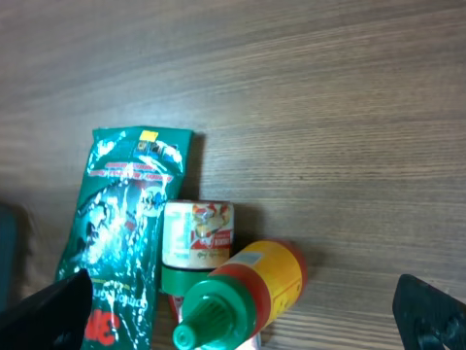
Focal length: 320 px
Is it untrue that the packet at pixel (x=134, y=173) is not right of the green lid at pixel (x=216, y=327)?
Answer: no
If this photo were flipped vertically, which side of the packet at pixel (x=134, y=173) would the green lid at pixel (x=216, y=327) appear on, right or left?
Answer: right
